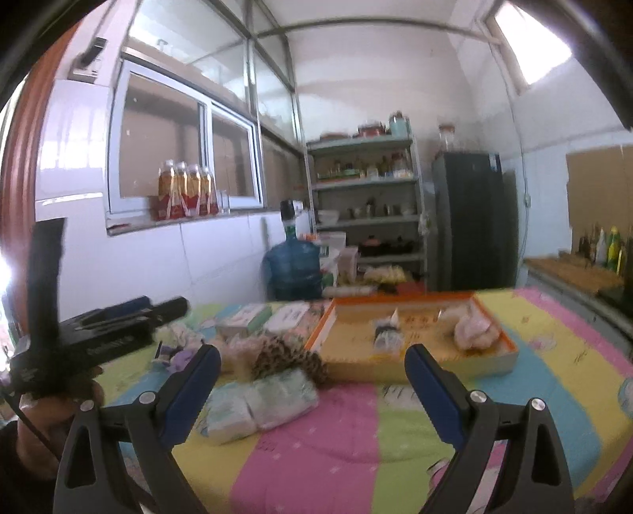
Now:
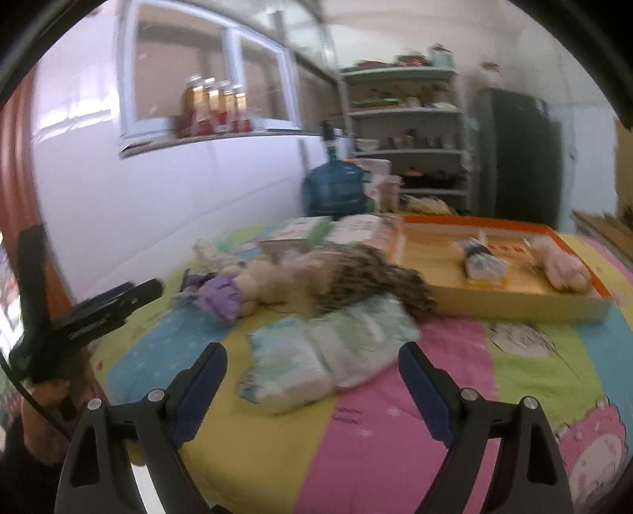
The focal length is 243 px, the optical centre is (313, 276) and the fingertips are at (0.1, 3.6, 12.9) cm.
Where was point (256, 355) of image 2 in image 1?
[209, 405]
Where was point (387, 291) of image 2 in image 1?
[296, 366]
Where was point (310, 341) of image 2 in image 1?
[242, 397]
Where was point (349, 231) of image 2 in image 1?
[281, 319]
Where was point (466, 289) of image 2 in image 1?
[364, 363]
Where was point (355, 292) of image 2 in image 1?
[271, 367]
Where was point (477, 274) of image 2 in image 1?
[377, 350]
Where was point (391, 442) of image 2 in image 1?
[293, 463]
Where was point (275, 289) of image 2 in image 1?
[225, 362]
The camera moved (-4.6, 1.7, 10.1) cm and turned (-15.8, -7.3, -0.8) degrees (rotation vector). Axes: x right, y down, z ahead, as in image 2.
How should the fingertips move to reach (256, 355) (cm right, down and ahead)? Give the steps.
In image 1: (209, 405)
Lens distortion: too large to triangulate
Depth by eye: about 17.9 cm
Right of the camera: about -4.5 cm
Down from the camera: about 6.2 cm
From the fingertips = (right, down, depth) - fingertips = (-4.5, 6.2, 17.9) - (0.1, 3.6, 12.9) = (-4.6, 2.6, 5.0) cm
Would closing now pinch that exact spot? no
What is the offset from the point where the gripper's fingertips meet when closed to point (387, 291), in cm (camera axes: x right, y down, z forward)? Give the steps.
In image 1: (296, 366)
Lens distortion: too large to triangulate
Depth by eye: about 19.2 cm
Right of the camera: about 6.0 cm
Down from the camera: about 1.2 cm
From the fingertips = (right, down, depth) - fingertips = (6.0, 1.2, 19.2) - (0.1, 3.6, 12.9) = (5.9, -2.4, 6.3) cm
Would closing now pinch that exact spot? no
